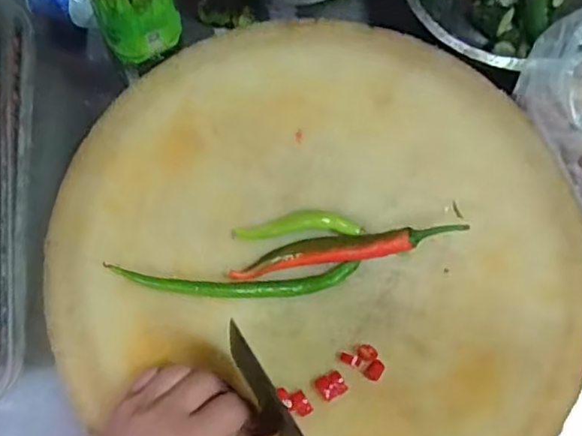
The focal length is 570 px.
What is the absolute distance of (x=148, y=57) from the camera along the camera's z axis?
0.458 metres

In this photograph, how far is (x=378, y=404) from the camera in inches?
16.39

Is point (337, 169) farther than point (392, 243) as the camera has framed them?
Yes

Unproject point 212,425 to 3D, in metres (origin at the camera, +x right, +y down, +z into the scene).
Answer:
(-0.049, 0.128, 0.342)

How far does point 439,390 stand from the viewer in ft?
1.386

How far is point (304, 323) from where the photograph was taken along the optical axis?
1.422 ft

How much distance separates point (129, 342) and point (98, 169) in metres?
0.138

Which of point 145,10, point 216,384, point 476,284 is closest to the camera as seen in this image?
point 216,384

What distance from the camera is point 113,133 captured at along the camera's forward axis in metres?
0.448

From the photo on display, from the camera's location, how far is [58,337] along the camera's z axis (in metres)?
0.391

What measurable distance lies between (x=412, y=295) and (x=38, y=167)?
35.0 centimetres

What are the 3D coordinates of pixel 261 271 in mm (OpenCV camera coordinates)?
(-23, 41, 434)

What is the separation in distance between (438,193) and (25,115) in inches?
13.60

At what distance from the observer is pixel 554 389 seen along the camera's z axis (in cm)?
42.4

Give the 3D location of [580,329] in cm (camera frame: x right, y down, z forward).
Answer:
(21.2, 8.3, 44.0)

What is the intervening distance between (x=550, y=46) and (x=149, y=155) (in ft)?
1.127

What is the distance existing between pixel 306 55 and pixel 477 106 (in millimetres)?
146

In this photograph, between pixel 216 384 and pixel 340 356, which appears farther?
pixel 340 356

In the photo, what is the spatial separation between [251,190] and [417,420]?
212 millimetres

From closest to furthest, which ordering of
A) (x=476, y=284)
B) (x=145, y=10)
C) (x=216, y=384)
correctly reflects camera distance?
(x=216, y=384), (x=145, y=10), (x=476, y=284)

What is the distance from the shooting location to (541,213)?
466 millimetres

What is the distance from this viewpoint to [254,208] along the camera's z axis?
45.4 cm
